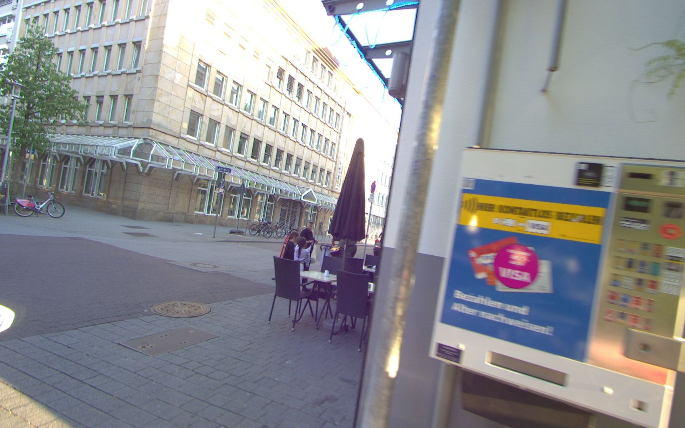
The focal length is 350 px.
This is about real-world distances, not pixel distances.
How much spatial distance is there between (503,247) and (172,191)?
2217 cm

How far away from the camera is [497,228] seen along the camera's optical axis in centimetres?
167

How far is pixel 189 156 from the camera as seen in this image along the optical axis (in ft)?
69.7

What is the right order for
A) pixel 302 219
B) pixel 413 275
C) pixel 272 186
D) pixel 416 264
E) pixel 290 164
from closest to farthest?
1. pixel 416 264
2. pixel 413 275
3. pixel 272 186
4. pixel 290 164
5. pixel 302 219

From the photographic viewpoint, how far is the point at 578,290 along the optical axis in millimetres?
1507

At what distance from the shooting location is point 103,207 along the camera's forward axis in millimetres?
20353

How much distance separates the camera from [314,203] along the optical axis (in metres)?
32.2

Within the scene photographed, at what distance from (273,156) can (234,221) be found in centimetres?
634

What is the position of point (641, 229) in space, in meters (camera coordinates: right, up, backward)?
(1.22, -0.02, -1.44)

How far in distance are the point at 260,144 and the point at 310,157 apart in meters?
7.06

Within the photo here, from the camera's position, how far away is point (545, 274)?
5.15 ft

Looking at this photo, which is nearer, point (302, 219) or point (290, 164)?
point (290, 164)

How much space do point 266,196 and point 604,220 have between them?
28347 millimetres

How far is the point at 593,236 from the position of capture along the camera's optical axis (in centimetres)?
153

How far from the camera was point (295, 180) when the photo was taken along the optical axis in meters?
32.1

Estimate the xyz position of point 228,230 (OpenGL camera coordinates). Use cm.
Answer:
(-739, -42, -2250)

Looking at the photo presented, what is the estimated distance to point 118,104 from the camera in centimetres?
2059

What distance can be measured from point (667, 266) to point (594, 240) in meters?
0.26

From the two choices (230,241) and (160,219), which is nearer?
(230,241)

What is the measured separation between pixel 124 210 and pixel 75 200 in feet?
15.5

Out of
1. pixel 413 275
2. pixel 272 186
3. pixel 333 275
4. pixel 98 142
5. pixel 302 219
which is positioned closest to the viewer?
pixel 333 275

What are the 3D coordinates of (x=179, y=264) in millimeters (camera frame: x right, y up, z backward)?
(-4100, -977, -8767)

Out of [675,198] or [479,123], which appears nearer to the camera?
[675,198]
